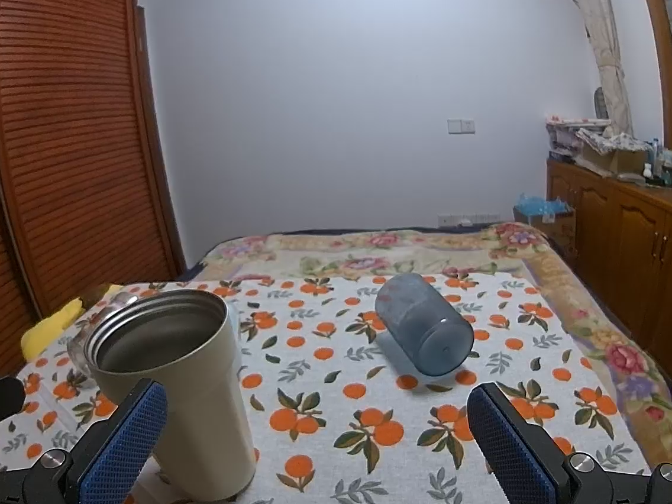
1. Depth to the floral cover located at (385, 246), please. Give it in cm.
138.3
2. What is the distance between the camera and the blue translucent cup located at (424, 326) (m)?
0.303
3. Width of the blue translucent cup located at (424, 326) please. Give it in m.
0.061
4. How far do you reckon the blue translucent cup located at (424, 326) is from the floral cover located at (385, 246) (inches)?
43.6
